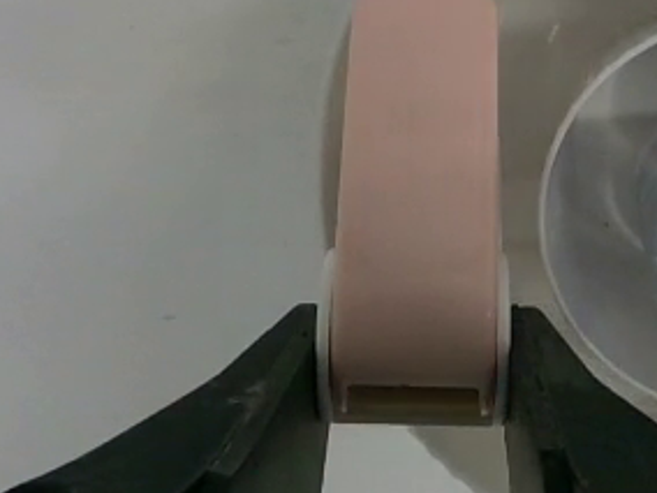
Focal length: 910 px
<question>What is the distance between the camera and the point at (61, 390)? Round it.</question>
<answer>31 centimeters</answer>
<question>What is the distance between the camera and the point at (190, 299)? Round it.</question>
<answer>29 centimeters</answer>
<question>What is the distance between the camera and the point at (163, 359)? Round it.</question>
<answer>30 centimeters</answer>
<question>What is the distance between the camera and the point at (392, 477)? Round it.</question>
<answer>28 centimeters</answer>
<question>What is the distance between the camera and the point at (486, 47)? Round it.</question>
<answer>14 centimeters</answer>
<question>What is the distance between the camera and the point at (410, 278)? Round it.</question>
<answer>13 centimeters</answer>
